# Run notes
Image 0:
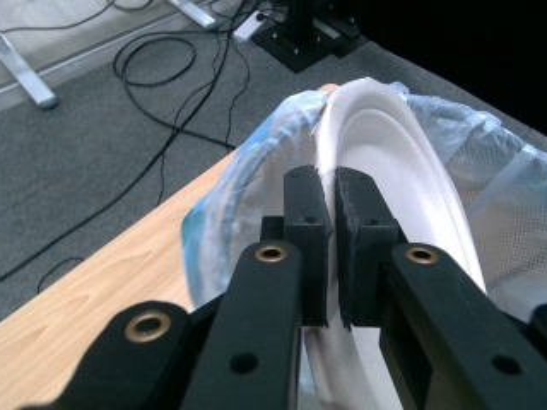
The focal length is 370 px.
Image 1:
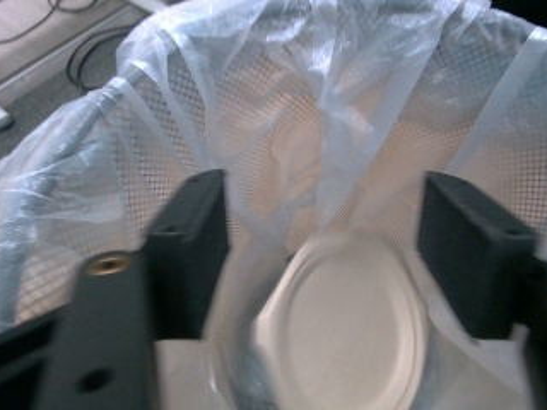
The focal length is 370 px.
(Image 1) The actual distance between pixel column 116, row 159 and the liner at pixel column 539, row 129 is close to seven inches.
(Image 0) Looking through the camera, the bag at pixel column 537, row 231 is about ten inches away.
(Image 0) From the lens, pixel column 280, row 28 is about sixty-six inches away.
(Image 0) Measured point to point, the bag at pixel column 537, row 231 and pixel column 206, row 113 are fifty-three inches apart.
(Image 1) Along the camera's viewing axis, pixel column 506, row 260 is three inches out.
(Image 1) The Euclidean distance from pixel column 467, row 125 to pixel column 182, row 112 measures six inches.
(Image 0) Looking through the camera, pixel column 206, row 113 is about fifty-eight inches away.
